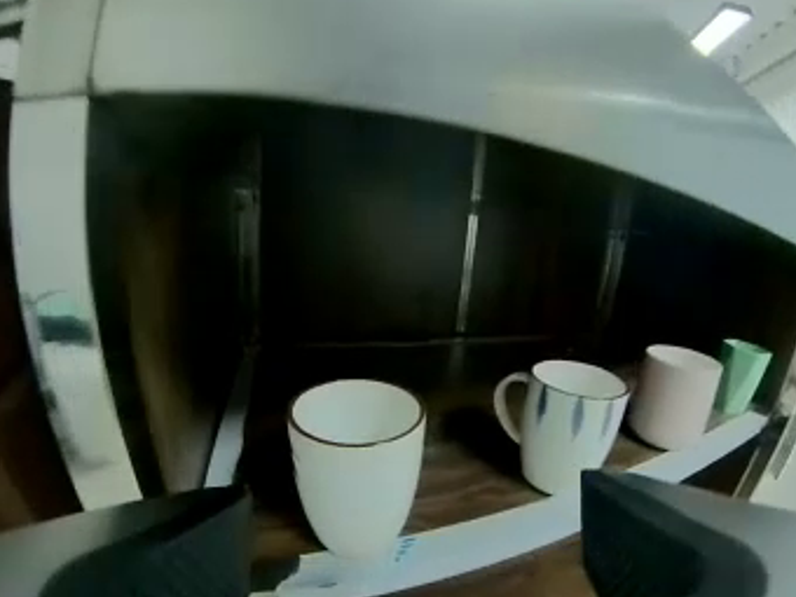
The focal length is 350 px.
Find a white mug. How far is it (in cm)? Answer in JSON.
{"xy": [359, 464], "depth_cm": 17.4}
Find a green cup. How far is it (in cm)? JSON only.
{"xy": [743, 373], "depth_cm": 37.5}
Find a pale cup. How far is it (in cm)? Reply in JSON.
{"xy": [677, 396], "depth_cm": 30.3}
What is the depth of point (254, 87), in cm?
7.9
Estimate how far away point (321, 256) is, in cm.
52.5
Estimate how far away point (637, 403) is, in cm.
34.2
